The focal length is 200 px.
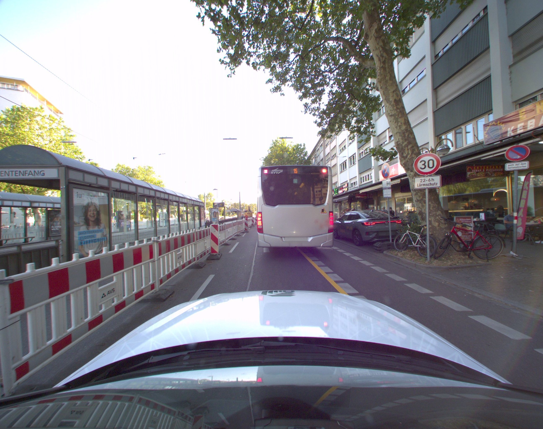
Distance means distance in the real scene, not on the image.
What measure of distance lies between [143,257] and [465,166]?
1342cm

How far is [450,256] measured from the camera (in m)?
5.79

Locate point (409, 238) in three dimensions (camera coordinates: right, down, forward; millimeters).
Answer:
(4450, 836, 6722)

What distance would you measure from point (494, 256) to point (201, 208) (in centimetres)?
1591

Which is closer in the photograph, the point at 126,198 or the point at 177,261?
the point at 177,261

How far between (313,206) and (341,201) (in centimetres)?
2302

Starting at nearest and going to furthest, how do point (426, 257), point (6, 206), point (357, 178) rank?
1. point (426, 257)
2. point (6, 206)
3. point (357, 178)

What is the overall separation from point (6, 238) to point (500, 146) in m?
24.1

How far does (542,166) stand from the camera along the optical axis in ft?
24.9

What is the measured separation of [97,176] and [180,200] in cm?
610

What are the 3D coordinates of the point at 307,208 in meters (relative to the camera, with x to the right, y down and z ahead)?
(1.03, -0.16, 6.54)

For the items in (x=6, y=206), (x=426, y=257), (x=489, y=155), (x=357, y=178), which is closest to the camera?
(x=426, y=257)

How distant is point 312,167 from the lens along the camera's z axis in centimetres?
663

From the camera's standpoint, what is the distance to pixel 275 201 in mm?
6622

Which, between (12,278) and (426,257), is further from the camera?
(426,257)

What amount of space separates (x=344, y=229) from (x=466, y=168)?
222 inches

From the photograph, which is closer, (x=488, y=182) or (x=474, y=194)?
(x=488, y=182)

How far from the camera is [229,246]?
9758 mm

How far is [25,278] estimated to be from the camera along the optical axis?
12.7 ft

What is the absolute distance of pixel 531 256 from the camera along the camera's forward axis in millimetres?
5587

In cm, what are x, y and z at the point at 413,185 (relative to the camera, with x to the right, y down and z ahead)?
(390, -78, 576)

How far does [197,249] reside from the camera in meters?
7.01

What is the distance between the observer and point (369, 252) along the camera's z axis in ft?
25.6
